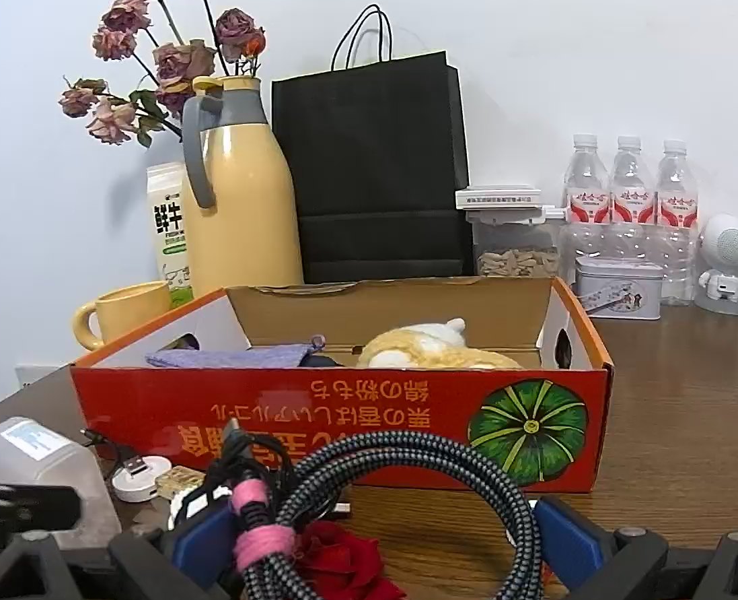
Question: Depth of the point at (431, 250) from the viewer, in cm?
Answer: 61.3cm.

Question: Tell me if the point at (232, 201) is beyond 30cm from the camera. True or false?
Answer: True.

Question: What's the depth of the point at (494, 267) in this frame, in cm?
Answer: 58.5cm.

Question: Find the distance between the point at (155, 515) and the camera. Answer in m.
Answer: 0.237m.

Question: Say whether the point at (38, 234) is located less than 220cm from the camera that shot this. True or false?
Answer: True.

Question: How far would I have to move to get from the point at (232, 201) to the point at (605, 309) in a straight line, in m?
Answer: 0.441m.

